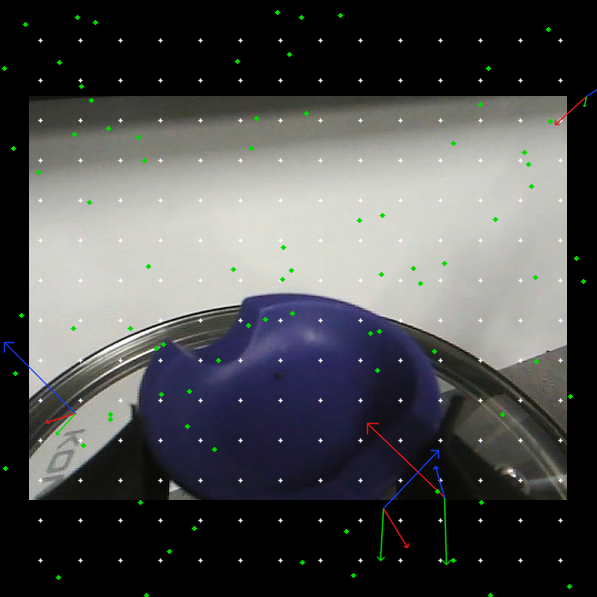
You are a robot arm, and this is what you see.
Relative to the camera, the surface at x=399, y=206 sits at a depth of 40.4 cm.
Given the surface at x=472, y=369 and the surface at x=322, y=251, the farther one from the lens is the surface at x=322, y=251.
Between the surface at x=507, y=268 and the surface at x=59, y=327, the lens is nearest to the surface at x=59, y=327.
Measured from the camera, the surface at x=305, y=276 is 39.0 cm away.
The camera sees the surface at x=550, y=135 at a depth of 44.8 cm.
